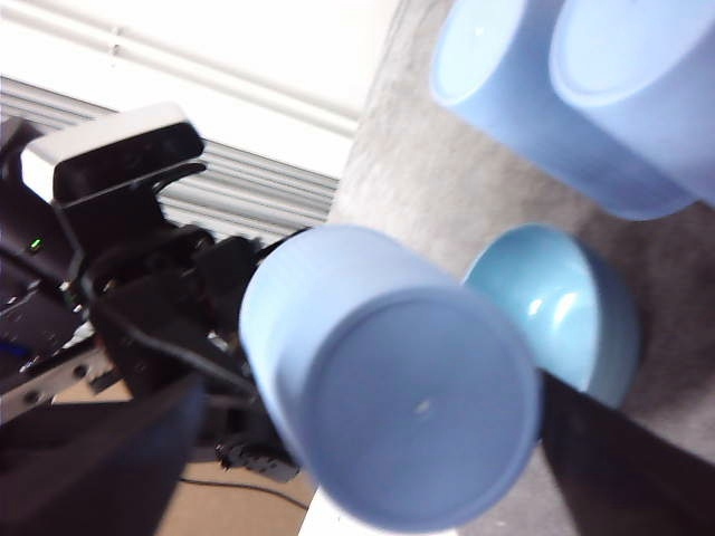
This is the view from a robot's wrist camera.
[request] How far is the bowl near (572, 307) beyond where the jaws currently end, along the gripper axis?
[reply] About 16.3 cm.
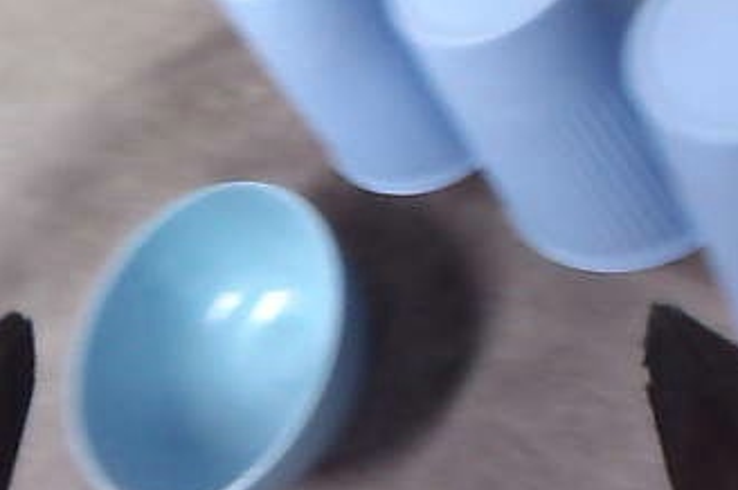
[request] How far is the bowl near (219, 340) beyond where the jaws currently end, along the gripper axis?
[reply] About 24.5 cm.
